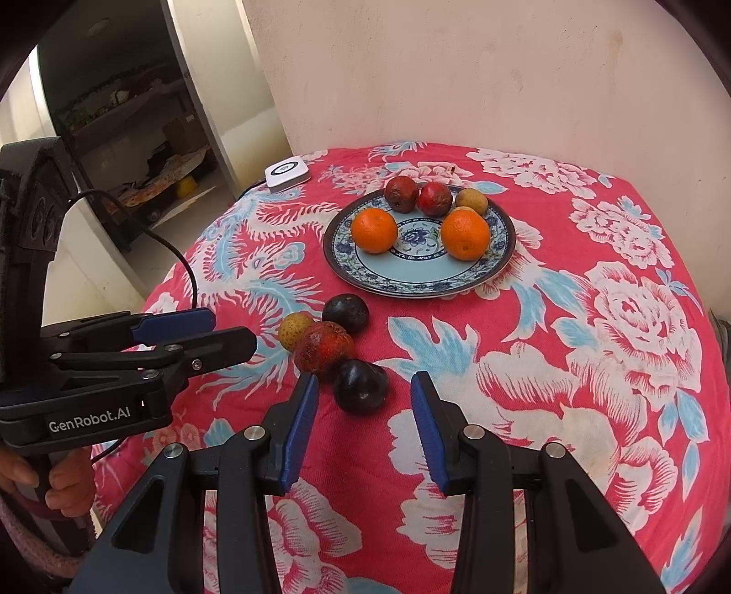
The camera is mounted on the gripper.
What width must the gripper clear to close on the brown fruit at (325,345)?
3.1 cm.

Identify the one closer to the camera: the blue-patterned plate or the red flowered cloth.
The red flowered cloth.

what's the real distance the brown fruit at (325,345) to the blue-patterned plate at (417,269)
9.1 cm.

